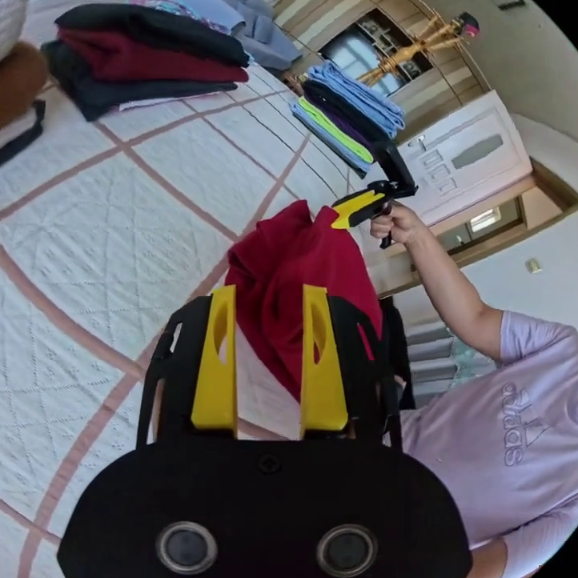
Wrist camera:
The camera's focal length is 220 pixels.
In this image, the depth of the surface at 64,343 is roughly 108 mm.
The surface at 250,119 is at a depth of 416 mm.
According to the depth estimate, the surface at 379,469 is 45 mm from the camera.
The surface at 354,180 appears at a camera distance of 747 mm.
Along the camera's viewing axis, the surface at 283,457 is 47 mm out.
